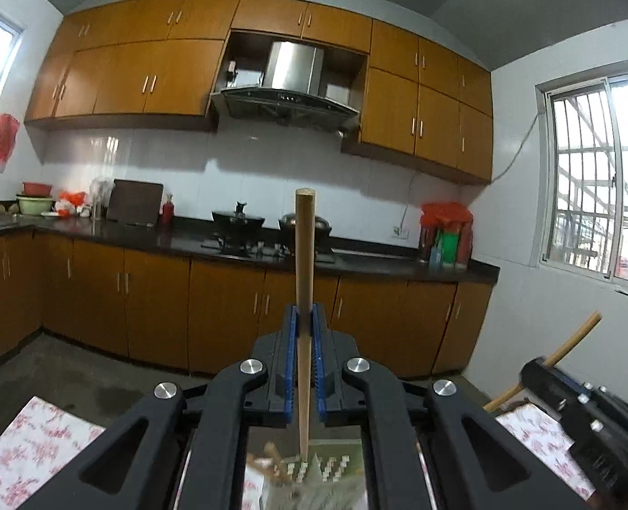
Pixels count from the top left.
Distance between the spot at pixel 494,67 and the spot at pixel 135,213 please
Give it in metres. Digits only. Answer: 3.07
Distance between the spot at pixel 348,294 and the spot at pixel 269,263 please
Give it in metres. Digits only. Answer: 0.45
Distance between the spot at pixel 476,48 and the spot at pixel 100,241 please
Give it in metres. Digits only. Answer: 2.95
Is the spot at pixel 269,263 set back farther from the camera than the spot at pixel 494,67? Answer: Nope.
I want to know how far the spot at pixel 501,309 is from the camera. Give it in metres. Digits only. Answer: 1.58
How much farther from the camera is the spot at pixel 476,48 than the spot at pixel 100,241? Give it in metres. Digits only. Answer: 0.33
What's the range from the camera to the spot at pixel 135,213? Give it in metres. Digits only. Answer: 1.62
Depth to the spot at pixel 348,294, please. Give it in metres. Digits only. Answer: 1.47
